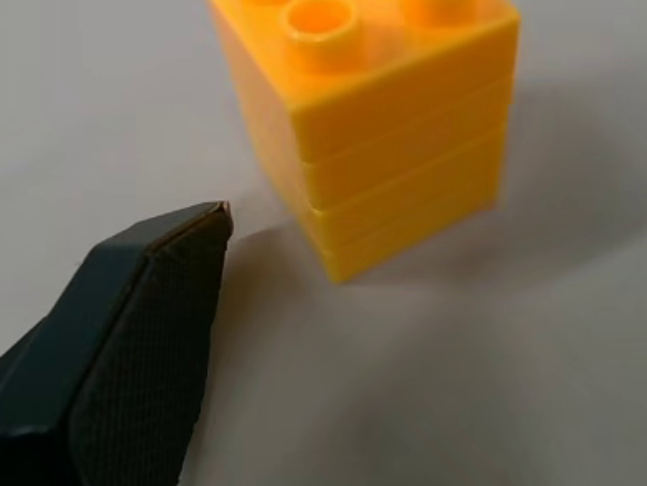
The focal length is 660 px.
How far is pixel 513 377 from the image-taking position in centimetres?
9.2

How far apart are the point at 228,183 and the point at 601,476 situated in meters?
0.075

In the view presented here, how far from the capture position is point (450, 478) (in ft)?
0.283

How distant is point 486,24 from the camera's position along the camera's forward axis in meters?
0.078

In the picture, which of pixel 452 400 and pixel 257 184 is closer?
pixel 452 400

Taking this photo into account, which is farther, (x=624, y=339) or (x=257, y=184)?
(x=257, y=184)

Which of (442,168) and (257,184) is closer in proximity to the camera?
(442,168)

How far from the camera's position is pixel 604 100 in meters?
0.115

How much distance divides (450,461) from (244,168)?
0.061m

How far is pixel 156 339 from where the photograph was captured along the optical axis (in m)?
0.075

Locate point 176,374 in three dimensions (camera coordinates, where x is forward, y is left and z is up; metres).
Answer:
(0.081, 0.017, -0.015)

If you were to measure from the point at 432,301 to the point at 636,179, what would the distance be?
4.2 centimetres

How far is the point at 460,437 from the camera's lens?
8.9cm

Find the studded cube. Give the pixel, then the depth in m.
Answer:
(364,85), 0.075 m

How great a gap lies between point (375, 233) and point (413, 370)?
0.021m

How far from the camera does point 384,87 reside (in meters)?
0.076

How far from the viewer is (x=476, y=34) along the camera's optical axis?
7.7 centimetres

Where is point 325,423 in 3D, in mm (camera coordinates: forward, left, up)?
(92, -1, -25)
